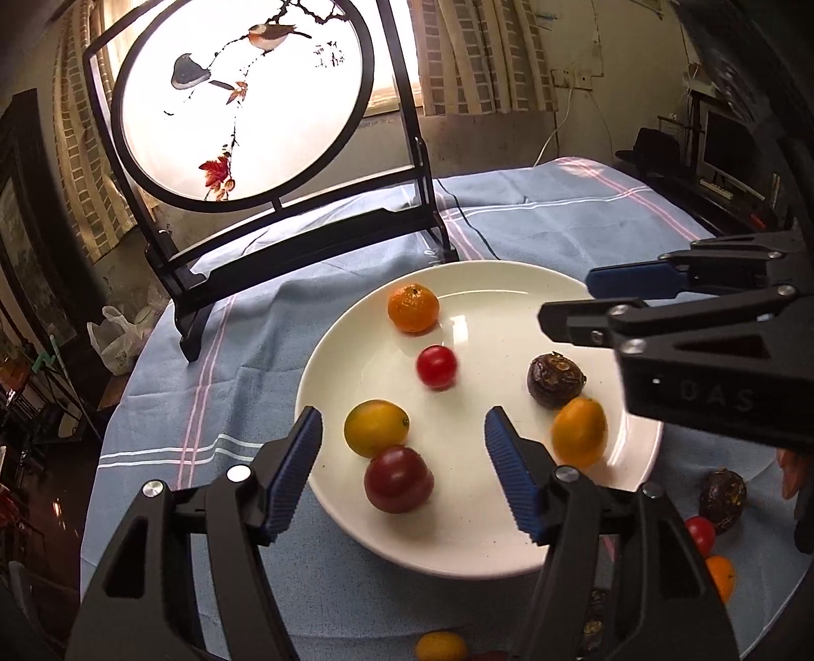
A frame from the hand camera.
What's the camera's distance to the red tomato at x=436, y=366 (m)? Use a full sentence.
The red tomato at x=436, y=366 is at a depth of 0.214 metres.
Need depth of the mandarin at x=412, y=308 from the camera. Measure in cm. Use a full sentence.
From the lens, the mandarin at x=412, y=308 is about 25.5 centimetres away.
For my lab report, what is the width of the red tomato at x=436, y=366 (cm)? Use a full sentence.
The real-world width of the red tomato at x=436, y=366 is close to 3.0 centimetres.
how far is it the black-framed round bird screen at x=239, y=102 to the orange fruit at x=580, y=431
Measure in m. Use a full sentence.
A string stretched from the black-framed round bird screen at x=239, y=102 to the orange fruit at x=580, y=431 would measure 0.403 metres.
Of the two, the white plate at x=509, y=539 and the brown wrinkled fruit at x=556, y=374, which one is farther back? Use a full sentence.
Of the two, the white plate at x=509, y=539 and the brown wrinkled fruit at x=556, y=374, the farther is the brown wrinkled fruit.
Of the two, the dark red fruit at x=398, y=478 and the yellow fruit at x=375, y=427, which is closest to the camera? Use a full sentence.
Comparing how far the dark red fruit at x=398, y=478 and the yellow fruit at x=375, y=427 are from the camera, the nearer is the dark red fruit.
